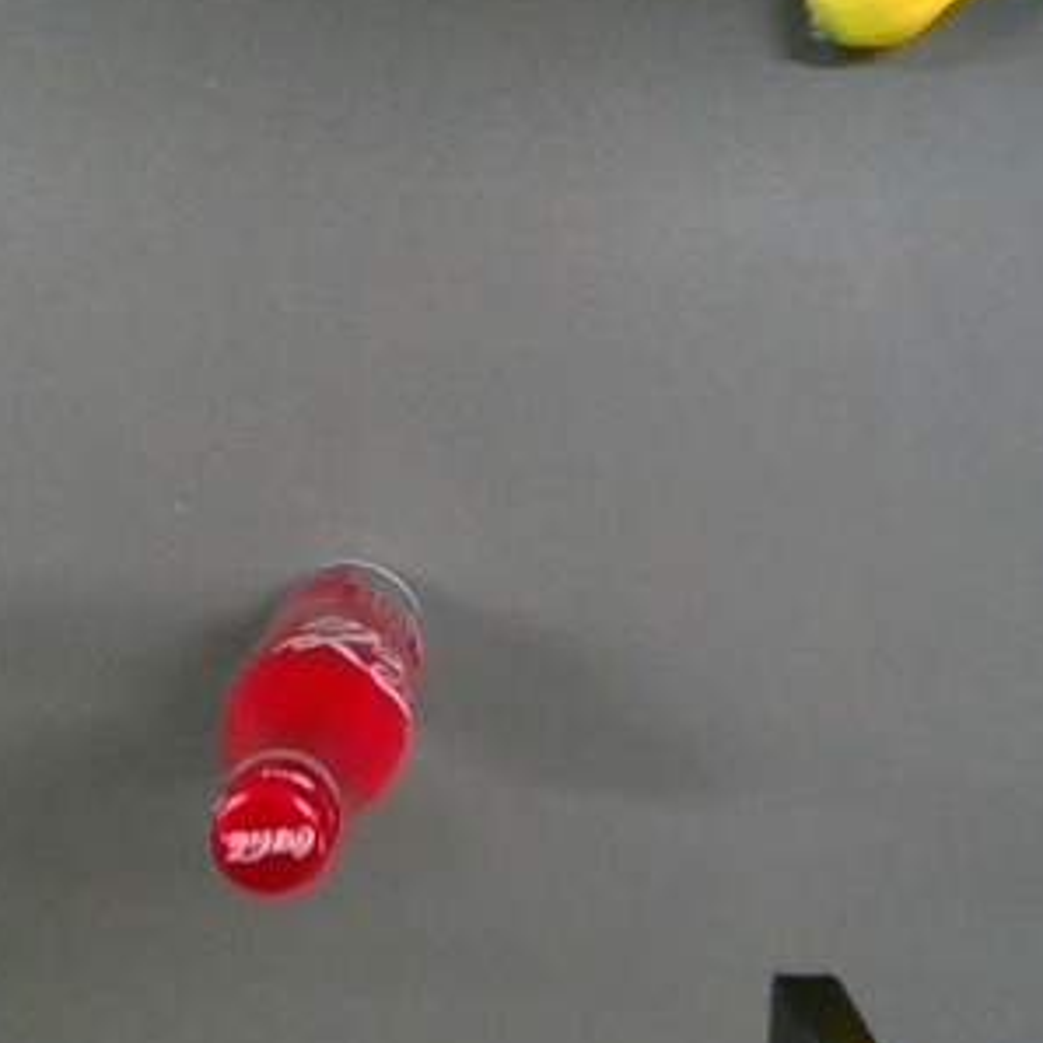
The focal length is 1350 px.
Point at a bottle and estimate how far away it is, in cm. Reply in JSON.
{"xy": [313, 726], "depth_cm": 34.1}
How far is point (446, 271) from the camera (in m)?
0.456
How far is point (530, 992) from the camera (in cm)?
50.2
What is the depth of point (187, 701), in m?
0.483
